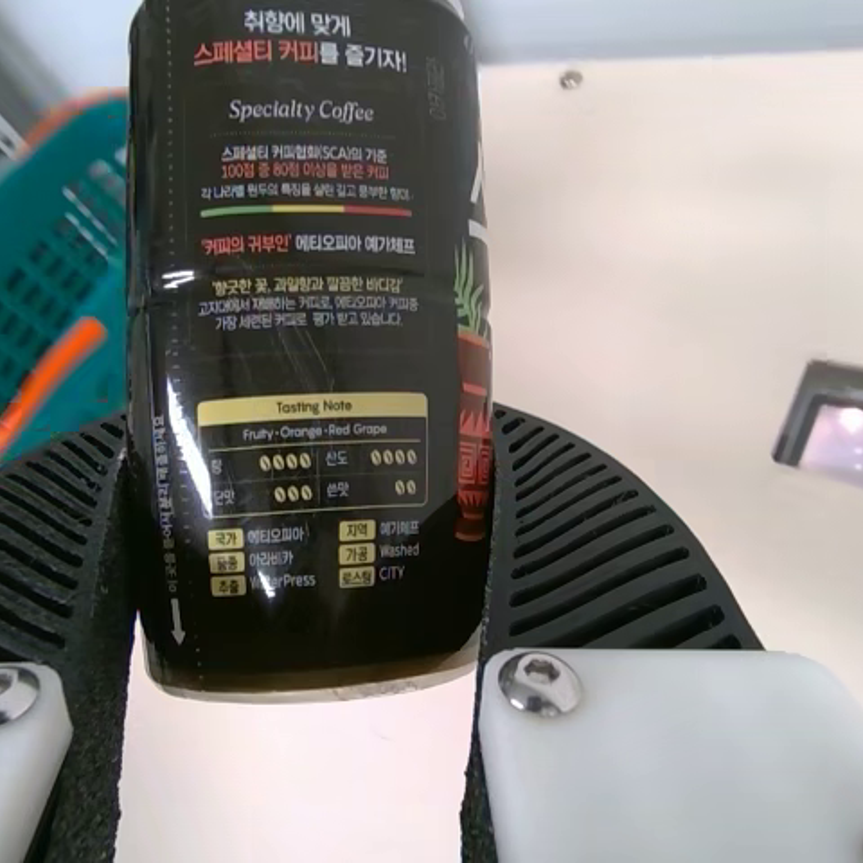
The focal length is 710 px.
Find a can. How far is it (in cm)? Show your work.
Location: (313, 459)
Edge pixels: (130, 348), (489, 348)
Size in the image = 489 - 130 = 359 px
Actual size ≈ 5.2 cm
Depth = focal length * actual size / size in the image = 710 * 5.2 / 359 = 10.3 cm
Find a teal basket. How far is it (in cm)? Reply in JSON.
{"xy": [29, 261], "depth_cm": 62.2}
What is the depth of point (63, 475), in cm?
10.1
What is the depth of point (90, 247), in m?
0.659
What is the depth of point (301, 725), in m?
0.300
